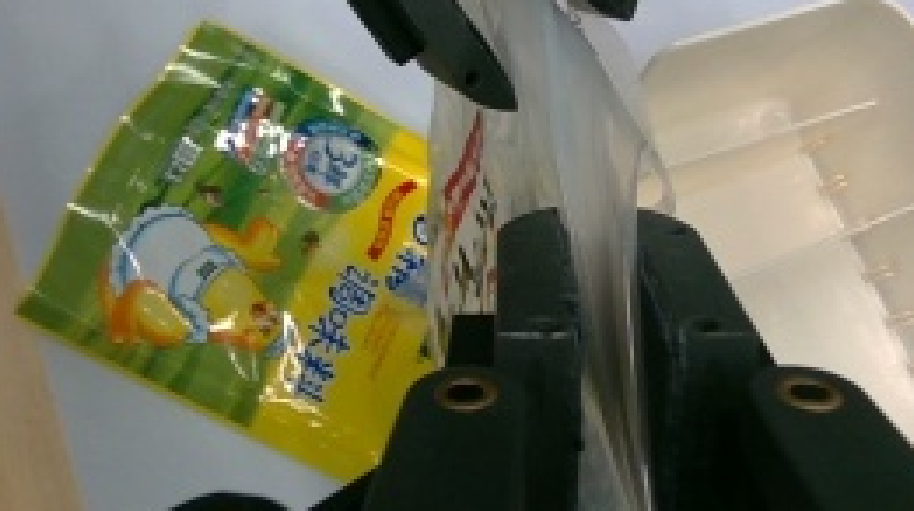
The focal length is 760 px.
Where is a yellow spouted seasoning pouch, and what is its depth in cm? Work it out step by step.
Location: (232, 281)
Edges: (188, 402), (349, 99)
Size in pixels = sqrt((349 - 188)^2 + (402 - 99)^2) = 343 px
Actual size ≈ 14.2 cm
Distance from the camera = focal length * actual size / size in pixels = 760 * 14.2 / 343 = 31.5 cm
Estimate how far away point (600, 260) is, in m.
0.098
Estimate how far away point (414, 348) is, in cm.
32.6
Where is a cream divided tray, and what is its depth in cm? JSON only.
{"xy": [842, 197], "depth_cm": 38.7}
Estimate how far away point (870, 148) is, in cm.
36.2
